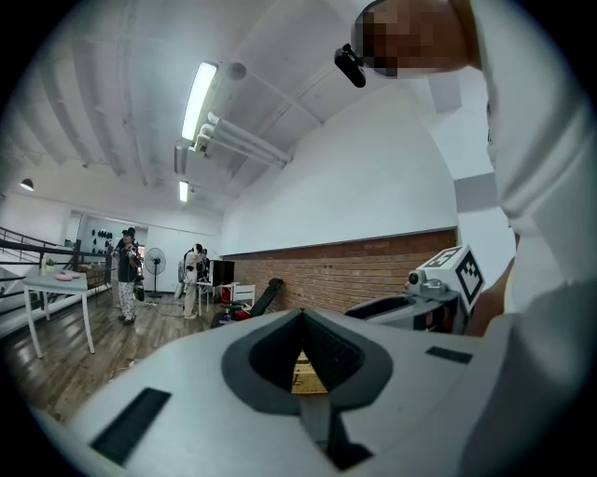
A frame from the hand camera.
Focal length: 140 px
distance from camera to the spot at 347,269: 1.3 m
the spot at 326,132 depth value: 1.5 m
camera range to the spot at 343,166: 1.3 m
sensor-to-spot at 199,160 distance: 2.1 m
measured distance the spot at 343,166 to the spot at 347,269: 1.0 m
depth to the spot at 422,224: 0.8 m
